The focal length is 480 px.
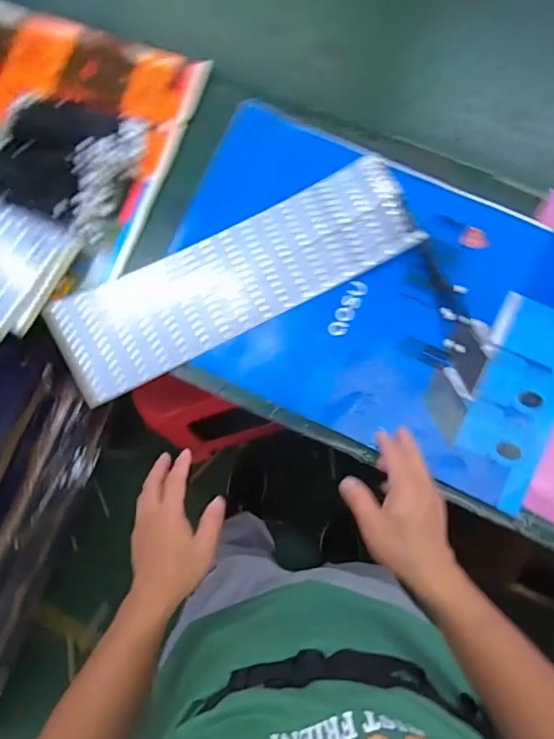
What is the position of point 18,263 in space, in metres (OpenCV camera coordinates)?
(-0.324, -0.133, 0.612)

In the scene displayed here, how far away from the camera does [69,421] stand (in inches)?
36.63

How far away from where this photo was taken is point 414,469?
427mm

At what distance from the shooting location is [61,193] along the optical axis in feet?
2.059

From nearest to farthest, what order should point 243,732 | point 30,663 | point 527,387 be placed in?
1. point 243,732
2. point 527,387
3. point 30,663

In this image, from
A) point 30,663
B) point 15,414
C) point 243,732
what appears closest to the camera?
point 243,732

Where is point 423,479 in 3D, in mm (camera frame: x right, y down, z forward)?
(130, 98, 419)

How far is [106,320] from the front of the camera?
0.592 meters

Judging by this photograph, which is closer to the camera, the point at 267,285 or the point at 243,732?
the point at 243,732

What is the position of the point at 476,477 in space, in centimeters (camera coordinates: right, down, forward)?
(23.0, 12.4, 54.2)

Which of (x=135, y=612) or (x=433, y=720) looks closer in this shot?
(x=433, y=720)

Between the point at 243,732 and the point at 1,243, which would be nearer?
the point at 243,732

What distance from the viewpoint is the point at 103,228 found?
0.625m

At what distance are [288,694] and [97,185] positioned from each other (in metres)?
0.586

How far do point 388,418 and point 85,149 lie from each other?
0.485 metres

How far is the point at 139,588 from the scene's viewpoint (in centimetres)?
41.8

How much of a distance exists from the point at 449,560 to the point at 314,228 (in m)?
0.409

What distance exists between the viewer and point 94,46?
673 mm

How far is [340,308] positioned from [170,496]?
0.301 metres

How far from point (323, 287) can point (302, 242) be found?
6.2 centimetres

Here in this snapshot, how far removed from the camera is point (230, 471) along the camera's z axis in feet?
4.004

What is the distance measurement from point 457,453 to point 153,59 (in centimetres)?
63.0

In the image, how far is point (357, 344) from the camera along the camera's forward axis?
0.586 meters
